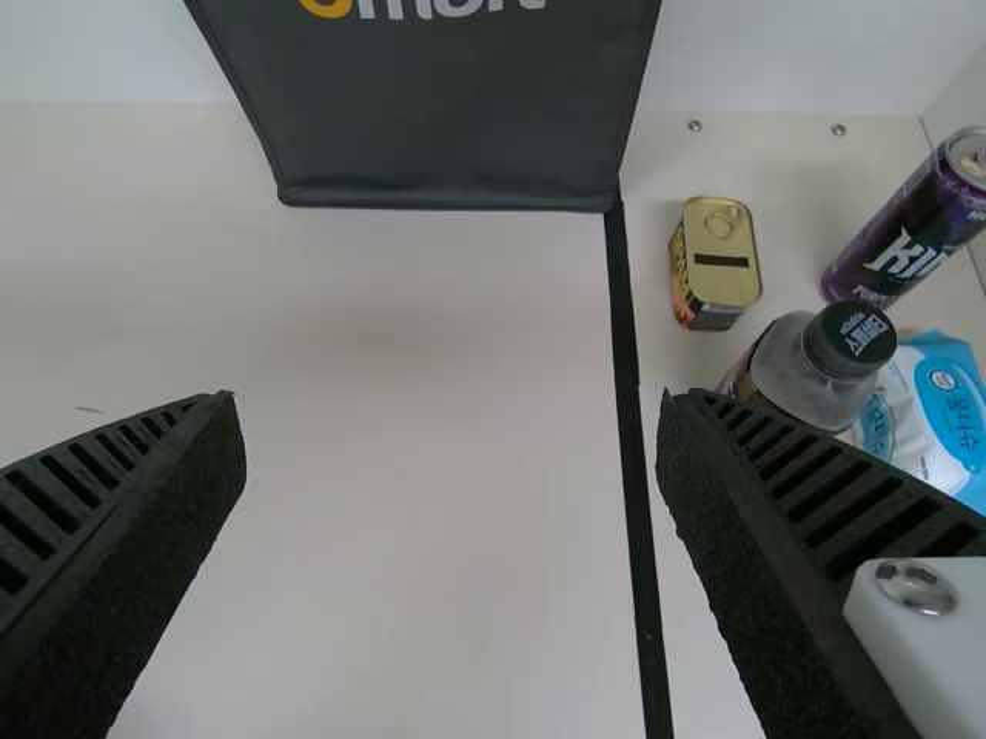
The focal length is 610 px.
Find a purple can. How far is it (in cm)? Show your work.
Location: (909, 231)
Opposite edges: (891, 199), (948, 256)
Size in the image = √((948 - 891)² + (256 - 199)²) = 81 px
True size ≈ 5.4 cm
Distance from the camera = focal length · true size / size in the image = 610 · 5.4 / 81 = 40.7 cm
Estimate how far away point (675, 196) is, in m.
0.554
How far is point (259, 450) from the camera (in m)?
0.449
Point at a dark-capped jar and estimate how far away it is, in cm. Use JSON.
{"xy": [817, 371], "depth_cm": 31.9}
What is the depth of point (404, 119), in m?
0.461
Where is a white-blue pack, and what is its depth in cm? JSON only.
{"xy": [937, 416], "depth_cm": 41.3}
